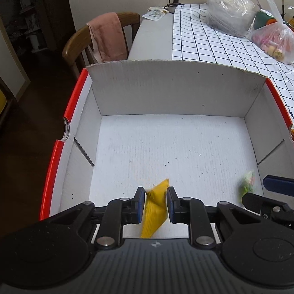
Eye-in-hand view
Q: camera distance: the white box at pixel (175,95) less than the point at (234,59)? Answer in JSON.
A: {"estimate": true}
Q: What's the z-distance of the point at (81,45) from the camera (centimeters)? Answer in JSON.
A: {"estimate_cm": 49.1}
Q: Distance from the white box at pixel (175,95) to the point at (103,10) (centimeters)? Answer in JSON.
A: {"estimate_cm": 92.1}
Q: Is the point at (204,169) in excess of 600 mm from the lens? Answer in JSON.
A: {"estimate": false}
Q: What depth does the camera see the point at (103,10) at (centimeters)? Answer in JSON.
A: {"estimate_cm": 73.1}
